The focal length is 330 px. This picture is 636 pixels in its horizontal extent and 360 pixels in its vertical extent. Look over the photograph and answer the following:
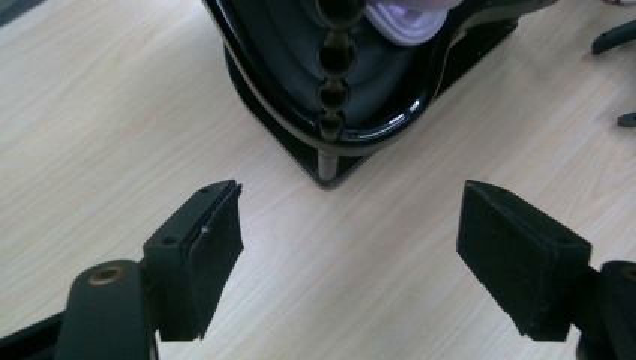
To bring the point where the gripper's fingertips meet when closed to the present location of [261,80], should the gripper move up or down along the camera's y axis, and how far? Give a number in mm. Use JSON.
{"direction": "up", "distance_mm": 64}

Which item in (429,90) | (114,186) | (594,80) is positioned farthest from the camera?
(594,80)

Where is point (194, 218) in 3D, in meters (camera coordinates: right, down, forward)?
(-0.029, 0.009, 0.077)

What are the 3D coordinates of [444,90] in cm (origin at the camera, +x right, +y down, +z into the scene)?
(12.3, -8.7, 31.6)

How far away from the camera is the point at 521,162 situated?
0.995ft

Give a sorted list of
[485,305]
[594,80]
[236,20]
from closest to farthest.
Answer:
[236,20]
[485,305]
[594,80]

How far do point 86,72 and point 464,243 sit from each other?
0.374m

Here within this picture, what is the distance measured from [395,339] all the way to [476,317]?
7.1cm

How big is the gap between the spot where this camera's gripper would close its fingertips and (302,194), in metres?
0.182

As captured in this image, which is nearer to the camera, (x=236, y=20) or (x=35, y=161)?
(x=236, y=20)

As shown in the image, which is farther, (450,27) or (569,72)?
(569,72)

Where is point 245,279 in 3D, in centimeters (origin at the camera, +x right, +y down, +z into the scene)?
(-6.2, 8.4, 27.4)

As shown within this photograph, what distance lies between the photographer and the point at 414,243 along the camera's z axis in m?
0.284

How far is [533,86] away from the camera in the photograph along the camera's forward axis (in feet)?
1.063

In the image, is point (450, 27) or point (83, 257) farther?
point (83, 257)

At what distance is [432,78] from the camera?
0.667 ft

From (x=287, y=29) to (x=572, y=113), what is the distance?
296 mm

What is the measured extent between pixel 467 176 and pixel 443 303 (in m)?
0.116

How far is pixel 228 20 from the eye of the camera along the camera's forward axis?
0.176 meters

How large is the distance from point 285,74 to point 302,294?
0.584 ft

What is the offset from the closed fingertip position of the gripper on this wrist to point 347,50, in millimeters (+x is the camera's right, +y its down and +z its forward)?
(1, -56, 7)

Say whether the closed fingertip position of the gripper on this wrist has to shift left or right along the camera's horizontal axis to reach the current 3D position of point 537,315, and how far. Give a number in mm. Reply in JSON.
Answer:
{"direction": "right", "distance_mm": 38}

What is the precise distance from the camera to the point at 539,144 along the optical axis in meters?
0.308

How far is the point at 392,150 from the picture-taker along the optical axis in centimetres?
30.5

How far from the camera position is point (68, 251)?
277 millimetres

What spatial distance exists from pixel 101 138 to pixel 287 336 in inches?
9.71

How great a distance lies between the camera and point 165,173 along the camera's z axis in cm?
29.6
